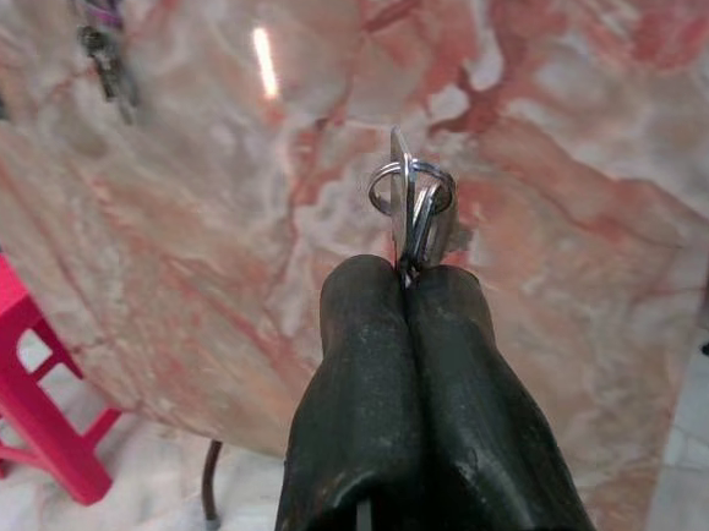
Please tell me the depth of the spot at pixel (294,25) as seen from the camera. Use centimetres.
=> Close to 34.3 centimetres.
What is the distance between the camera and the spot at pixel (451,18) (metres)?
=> Estimated at 0.300 metres.
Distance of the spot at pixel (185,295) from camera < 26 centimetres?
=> No
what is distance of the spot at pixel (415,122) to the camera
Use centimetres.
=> Somewhere near 34.7 centimetres.
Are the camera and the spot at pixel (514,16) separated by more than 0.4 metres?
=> No
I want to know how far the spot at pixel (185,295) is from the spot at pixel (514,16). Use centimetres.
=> My estimate is 46.2 centimetres.
